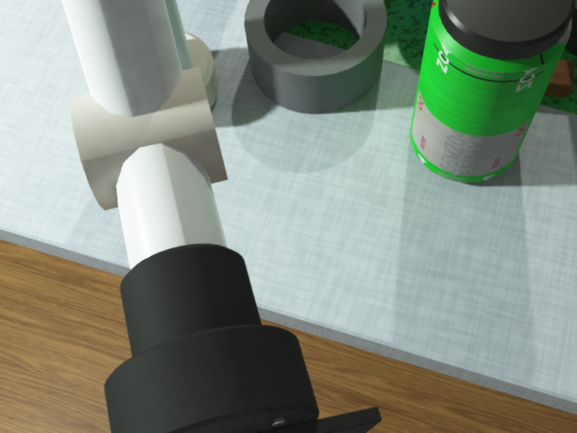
**Question:** please estimate depth for point [501, 111]
**Answer:** 0.440 m

**Question:** distance point [192, 379] and point [147, 67]
**Answer:** 0.135 m

**Question:** Tell me the distance from the viewpoint to point [192, 379].
**Answer:** 0.250 m

**Question:** closer to camera: point [380, 9] or point [383, 388]?
**Answer:** point [380, 9]

